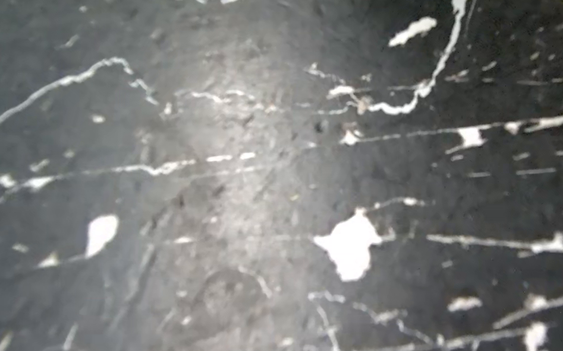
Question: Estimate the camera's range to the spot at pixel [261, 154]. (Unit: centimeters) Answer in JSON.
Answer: {"value_cm": 8.6}

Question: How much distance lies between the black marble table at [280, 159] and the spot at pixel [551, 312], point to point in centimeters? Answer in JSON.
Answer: {"value_cm": 5.6}

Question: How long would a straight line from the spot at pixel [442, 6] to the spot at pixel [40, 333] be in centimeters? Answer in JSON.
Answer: {"value_cm": 9.9}

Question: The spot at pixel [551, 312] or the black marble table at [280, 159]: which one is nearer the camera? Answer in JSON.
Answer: {"value": "spot at pixel [551, 312]"}

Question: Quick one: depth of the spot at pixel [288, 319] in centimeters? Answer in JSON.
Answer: {"value_cm": 7.7}

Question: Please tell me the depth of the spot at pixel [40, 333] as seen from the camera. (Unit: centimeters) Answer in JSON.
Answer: {"value_cm": 9.5}

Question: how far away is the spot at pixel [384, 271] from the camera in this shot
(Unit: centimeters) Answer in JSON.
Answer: {"value_cm": 7.2}

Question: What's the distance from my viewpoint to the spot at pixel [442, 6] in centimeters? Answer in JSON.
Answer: {"value_cm": 7.8}

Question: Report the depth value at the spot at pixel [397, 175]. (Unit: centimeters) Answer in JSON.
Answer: {"value_cm": 7.4}

